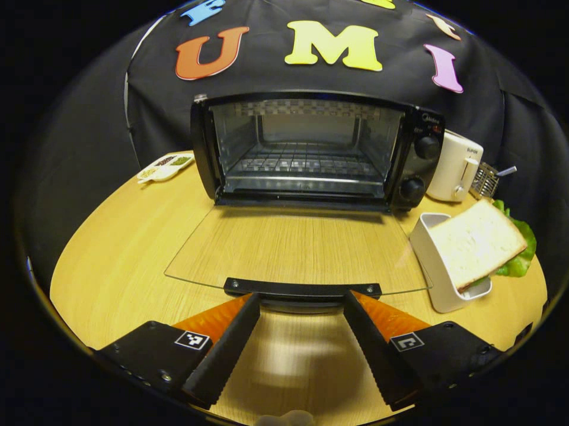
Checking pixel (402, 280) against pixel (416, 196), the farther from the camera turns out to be pixel (416, 196).
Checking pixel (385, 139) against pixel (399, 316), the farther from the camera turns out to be pixel (385, 139).
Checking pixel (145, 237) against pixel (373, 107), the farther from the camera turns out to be pixel (145, 237).
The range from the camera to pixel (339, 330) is 0.139 metres.
